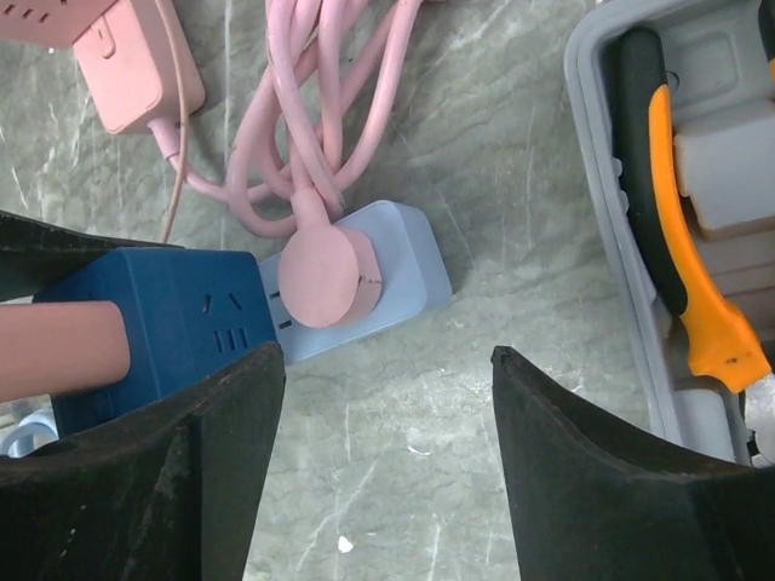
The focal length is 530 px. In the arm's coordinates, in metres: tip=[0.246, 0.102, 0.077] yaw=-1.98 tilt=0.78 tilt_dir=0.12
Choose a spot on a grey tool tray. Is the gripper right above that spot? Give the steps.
Grey tool tray: at (716, 63)
Where the gripper would land: (471, 302)
Gap right in the picture ≈ 0.077 m
Gap up in the picture ≈ 0.082 m
Picture right, in the arm's axes = (cos(yaw), sin(yaw)) = (cos(-1.98), sin(-1.98)) = (-0.398, -0.917)
Picture up, in the arm's axes = (-sin(yaw), cos(yaw)) = (0.917, -0.398)
Move = gap right × picture right + gap up × picture up = 0.077 × (-0.398, -0.917) + 0.082 × (0.917, -0.398) = (0.045, -0.103) m
Target = tip + move = (0.246, 0.102) + (0.045, -0.103) = (0.291, -0.001) m
Distance to move = √(0.045² + (-0.103)²) = 0.112 m
Lined up (within 0.02 m)? 0.112 ≥ 0.02, so no
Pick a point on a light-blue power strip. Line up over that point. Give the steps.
Light-blue power strip: at (391, 223)
Where the gripper would land: (471, 302)
Gap right in the picture ≈ -0.019 m
Gap up in the picture ≈ 0.033 m
Picture right, in the arm's axes = (cos(yaw), sin(yaw)) = (cos(-1.98), sin(-1.98)) = (-0.398, -0.917)
Picture up, in the arm's axes = (-sin(yaw), cos(yaw)) = (0.917, -0.398)
Move = gap right × picture right + gap up × picture up = -0.019 × (-0.398, -0.917) + 0.033 × (0.917, -0.398) = (0.038, 0.004) m
Target = tip + move = (0.246, 0.102) + (0.038, 0.004) = (0.284, 0.106) m
Distance to move = √(0.038² + 0.004²) = 0.038 m
Lined up before the move (within 0.02 m)? 0.038 ≥ 0.02, so no
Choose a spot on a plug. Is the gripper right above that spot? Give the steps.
Plug: at (124, 57)
Where the gripper would land: (471, 302)
Gap right in the picture ≈ -0.148 m
Gap up in the picture ≈ 0.099 m
Picture right, in the arm's axes = (cos(yaw), sin(yaw)) = (cos(-1.98), sin(-1.98)) = (-0.398, -0.917)
Picture up, in the arm's axes = (-sin(yaw), cos(yaw)) = (0.917, -0.398)
Move = gap right × picture right + gap up × picture up = -0.148 × (-0.398, -0.917) + 0.099 × (0.917, -0.398) = (0.150, 0.096) m
Target = tip + move = (0.246, 0.102) + (0.150, 0.096) = (0.396, 0.198) m
Distance to move = √(0.150² + 0.096²) = 0.178 m
Lined up (within 0.02 m)? 0.178 ≥ 0.02, so no
